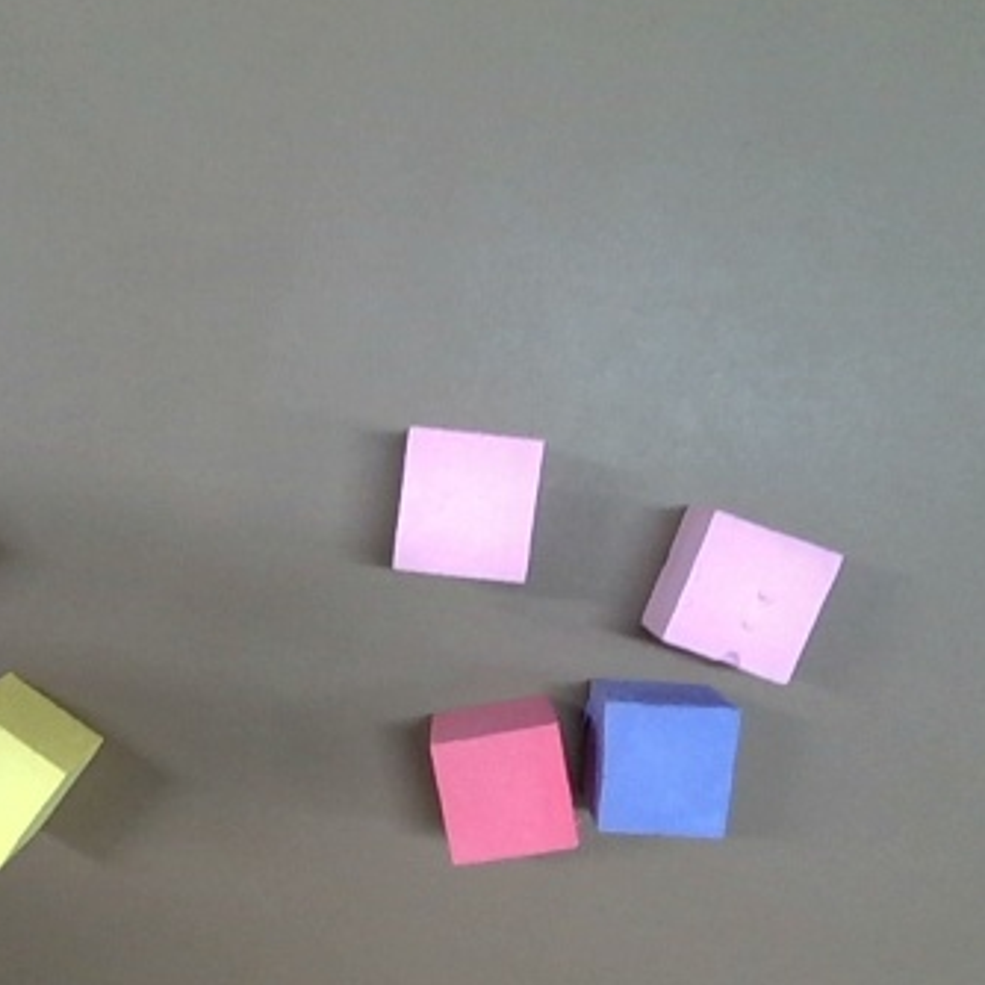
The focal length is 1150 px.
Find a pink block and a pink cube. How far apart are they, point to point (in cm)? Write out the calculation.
Pink block: at (744, 588), depth ≈ 49.8 cm
Pink cube: at (499, 765), depth ≈ 52.1 cm
Gap in the image plane ≈ 13.1 cm
Depth gap = 52.1 − 49.8 = 2.3 cm
Straight-line distance = √(gap in the image plane² + depth gap²) = √(13.1² + 2.3²) = 13.3 cm
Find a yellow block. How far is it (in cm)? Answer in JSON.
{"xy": [10, 756], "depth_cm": 53.4}
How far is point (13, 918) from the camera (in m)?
0.616
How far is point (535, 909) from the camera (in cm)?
59.4
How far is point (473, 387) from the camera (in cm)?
54.6
